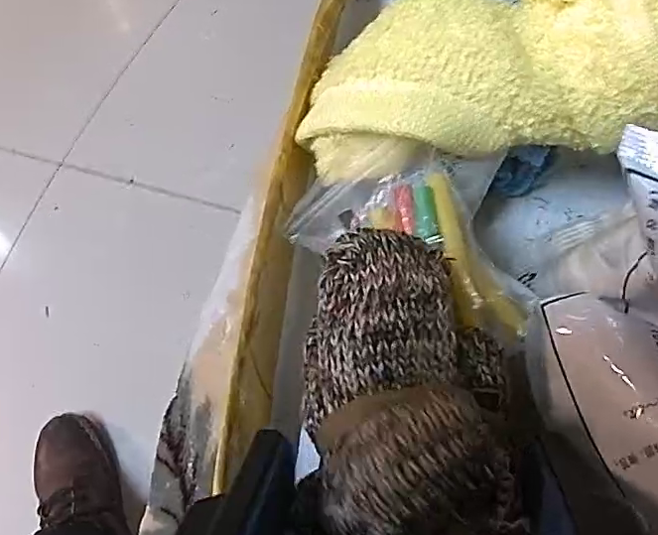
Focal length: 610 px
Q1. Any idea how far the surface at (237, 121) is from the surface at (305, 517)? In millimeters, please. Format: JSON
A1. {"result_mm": 716}

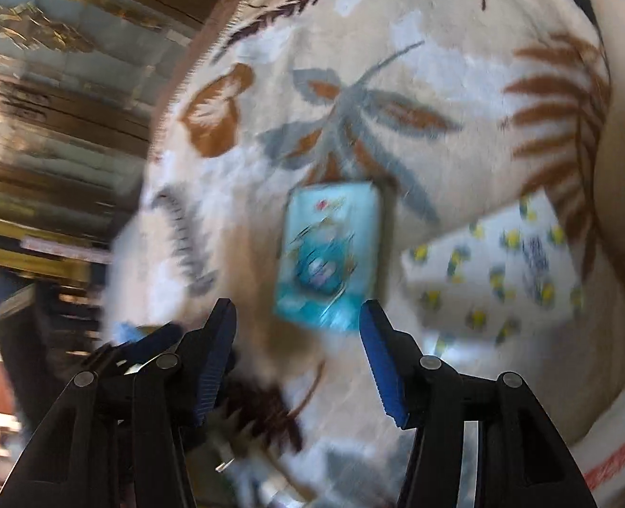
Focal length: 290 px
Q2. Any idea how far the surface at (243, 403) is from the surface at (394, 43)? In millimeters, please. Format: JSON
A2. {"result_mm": 291}

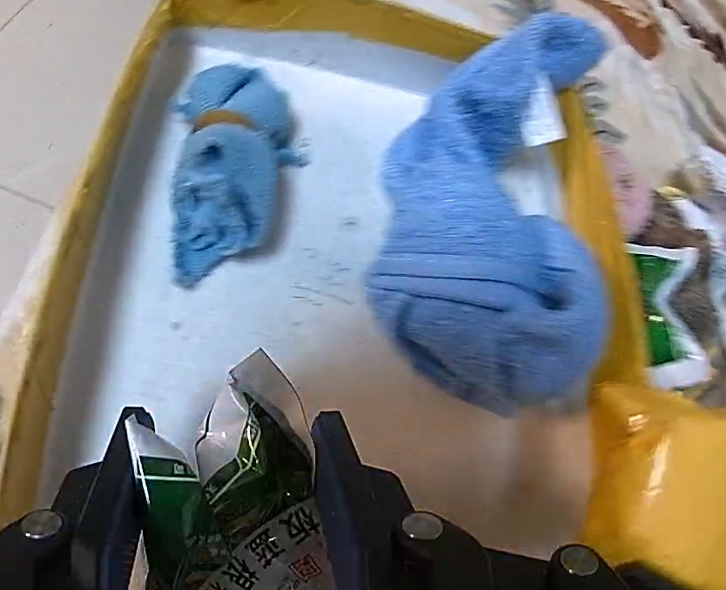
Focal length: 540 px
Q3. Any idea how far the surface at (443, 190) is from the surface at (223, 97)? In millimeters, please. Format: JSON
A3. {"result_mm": 83}

